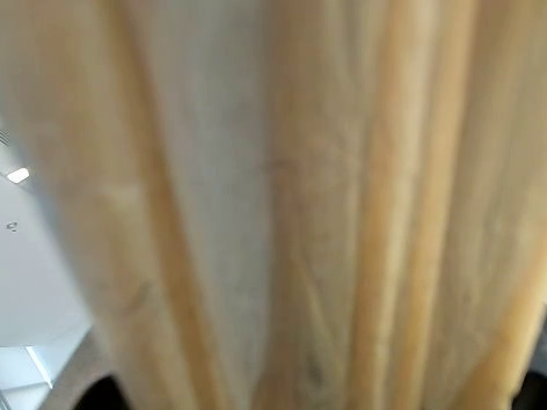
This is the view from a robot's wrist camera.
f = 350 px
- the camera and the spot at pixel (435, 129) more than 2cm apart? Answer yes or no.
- Yes
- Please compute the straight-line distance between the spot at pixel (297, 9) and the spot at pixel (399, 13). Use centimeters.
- 1.3cm
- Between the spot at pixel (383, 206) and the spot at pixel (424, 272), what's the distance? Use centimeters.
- 1.1cm
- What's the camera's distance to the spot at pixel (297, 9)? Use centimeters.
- 4.6cm
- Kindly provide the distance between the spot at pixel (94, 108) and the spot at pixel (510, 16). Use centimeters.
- 5.9cm
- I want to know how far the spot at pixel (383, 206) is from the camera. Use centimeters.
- 4.6cm
